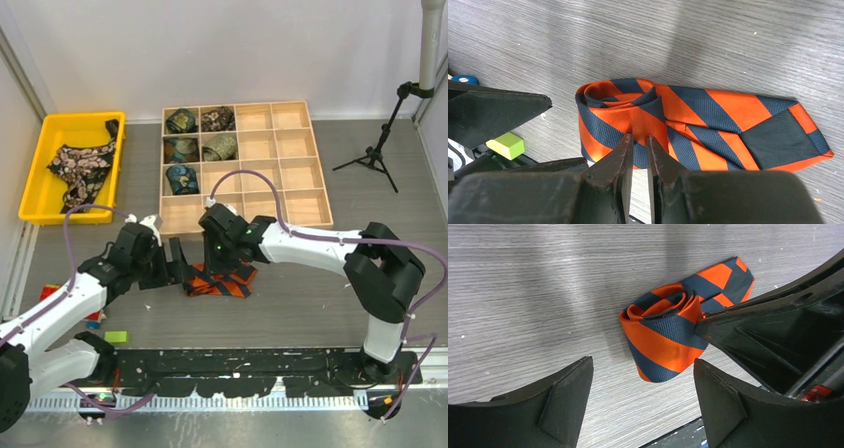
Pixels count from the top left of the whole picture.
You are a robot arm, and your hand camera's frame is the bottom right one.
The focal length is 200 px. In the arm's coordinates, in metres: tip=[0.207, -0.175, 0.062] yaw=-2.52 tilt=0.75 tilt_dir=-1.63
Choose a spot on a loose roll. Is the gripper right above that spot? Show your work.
Loose roll: at (667, 336)
Spot straight below the gripper: (630, 352)
Error right in the picture ≈ 0.019 m
Error up in the picture ≈ 0.018 m
Picture right, in the arm's axes = (cos(yaw), sin(yaw)) = (cos(-2.52), sin(-2.52)) = (-0.813, -0.582)
Picture up, in the arm's axes = (-sin(yaw), cos(yaw)) = (0.582, -0.813)
Move = error right × picture right + error up × picture up = 0.019 × (-0.813, -0.582) + 0.018 × (0.582, -0.813) = (-0.005, -0.026) m
Target = tip + move = (0.207, -0.175) + (-0.005, -0.026) = (0.202, -0.201) m
Distance to move = √((-0.005)² + (-0.026)²) = 0.026 m
Lined up (within 0.02 m)? 0.026 ≥ 0.02, so no
